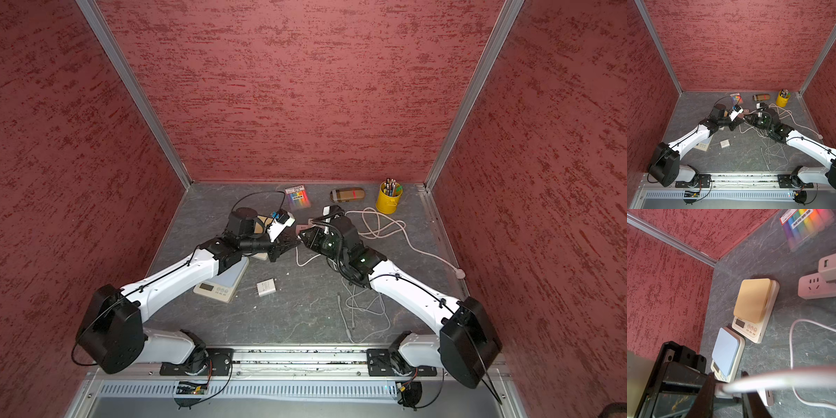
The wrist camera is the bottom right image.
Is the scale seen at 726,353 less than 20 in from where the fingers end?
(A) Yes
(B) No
A
